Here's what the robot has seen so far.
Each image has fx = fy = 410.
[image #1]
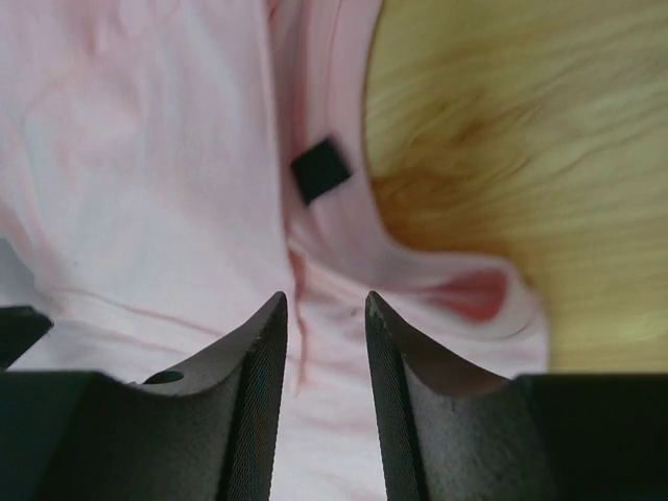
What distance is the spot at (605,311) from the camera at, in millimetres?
135
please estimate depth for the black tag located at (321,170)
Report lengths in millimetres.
146
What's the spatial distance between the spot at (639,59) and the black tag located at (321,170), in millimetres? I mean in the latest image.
95
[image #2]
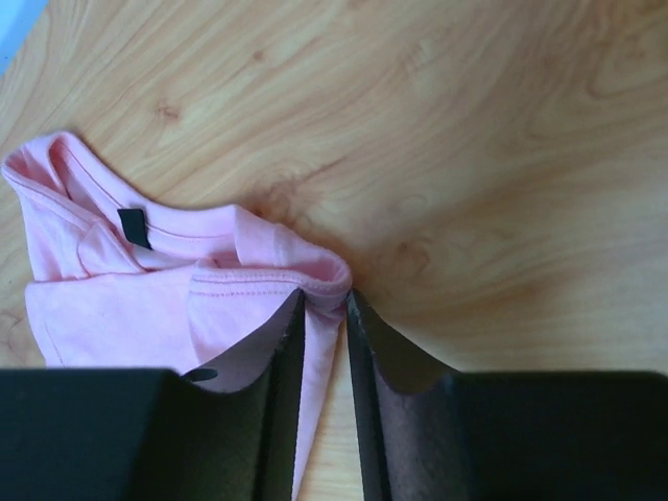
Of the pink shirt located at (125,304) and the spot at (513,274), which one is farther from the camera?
pink shirt located at (125,304)
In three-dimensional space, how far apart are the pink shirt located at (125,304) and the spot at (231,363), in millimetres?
156
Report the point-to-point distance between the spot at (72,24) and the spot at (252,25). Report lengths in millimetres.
119
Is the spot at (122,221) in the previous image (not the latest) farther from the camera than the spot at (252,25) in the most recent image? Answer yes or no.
yes
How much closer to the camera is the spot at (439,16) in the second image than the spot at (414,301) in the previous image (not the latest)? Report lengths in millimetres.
41
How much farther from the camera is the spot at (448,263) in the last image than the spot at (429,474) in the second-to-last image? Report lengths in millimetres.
63
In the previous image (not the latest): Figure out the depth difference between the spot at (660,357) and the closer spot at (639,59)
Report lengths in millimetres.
35
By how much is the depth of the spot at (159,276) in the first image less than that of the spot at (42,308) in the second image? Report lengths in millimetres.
44
